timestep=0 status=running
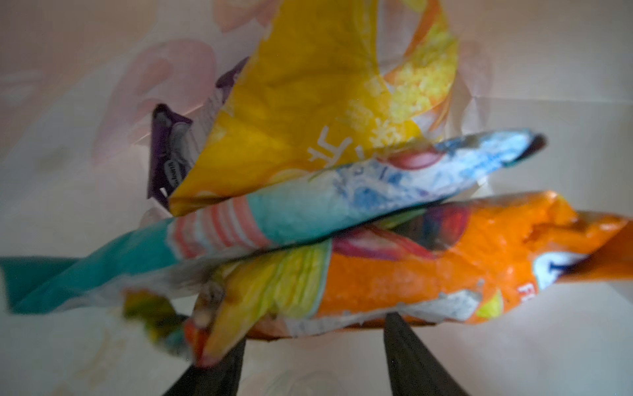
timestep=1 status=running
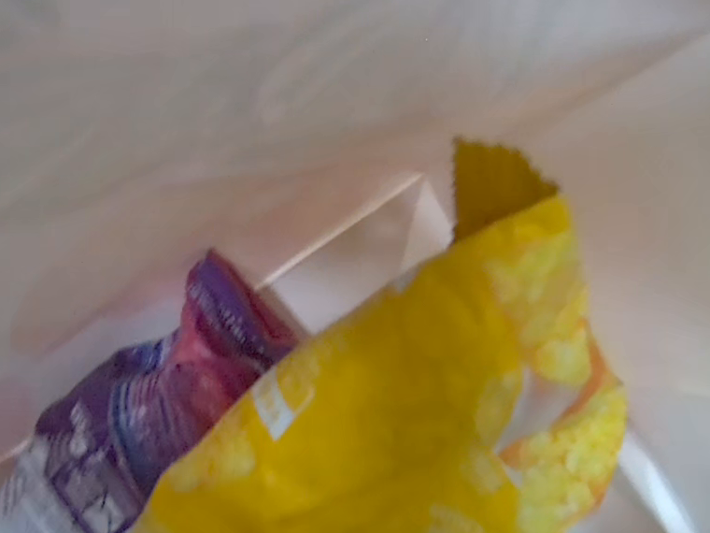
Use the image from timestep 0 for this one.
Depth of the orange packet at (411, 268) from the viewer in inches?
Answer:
2.7 in
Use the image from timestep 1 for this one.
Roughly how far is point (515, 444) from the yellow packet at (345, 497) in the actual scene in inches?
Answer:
1.1 in
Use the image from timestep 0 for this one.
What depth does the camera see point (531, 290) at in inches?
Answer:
2.8 in
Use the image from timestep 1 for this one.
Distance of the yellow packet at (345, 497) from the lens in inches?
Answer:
3.6 in
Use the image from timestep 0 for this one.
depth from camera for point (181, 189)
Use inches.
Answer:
3.1 in
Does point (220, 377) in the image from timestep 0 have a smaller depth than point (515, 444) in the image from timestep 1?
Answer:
yes
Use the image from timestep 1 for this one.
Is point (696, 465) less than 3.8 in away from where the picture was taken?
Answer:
no
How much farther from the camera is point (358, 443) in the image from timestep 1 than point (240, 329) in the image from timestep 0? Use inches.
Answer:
1.1 in
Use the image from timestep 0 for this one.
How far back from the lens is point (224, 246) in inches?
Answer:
2.8 in
